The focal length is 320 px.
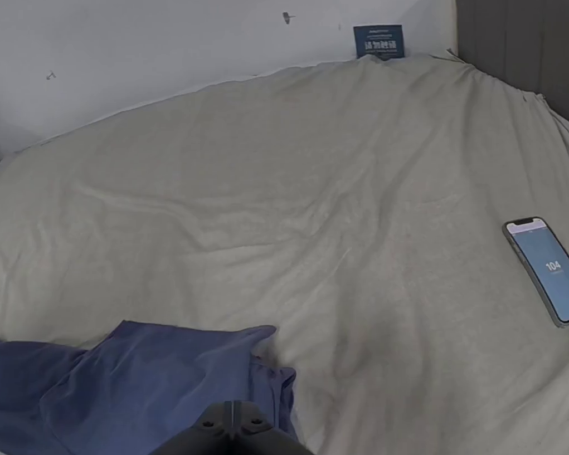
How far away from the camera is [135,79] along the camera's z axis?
3.533 feet

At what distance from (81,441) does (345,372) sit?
0.841ft

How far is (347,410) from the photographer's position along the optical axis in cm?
22.2

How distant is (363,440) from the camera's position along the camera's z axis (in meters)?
0.202

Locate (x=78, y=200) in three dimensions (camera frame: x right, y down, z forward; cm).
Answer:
(-40.4, -6.5, 53.8)

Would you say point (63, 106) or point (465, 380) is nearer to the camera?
point (465, 380)

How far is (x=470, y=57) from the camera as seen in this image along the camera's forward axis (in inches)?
32.13

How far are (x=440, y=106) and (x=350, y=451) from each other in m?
0.615

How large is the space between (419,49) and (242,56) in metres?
0.646

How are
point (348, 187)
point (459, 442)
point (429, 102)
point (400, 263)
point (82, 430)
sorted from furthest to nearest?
1. point (429, 102)
2. point (348, 187)
3. point (400, 263)
4. point (82, 430)
5. point (459, 442)

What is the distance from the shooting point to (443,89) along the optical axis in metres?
0.644

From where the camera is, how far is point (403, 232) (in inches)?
13.94

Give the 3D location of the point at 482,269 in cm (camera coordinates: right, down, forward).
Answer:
(21.6, 3.7, 30.2)

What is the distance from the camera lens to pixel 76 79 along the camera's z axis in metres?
1.043

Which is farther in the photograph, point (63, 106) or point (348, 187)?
point (63, 106)

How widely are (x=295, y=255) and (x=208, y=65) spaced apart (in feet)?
3.272

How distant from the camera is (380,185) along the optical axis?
0.421 m
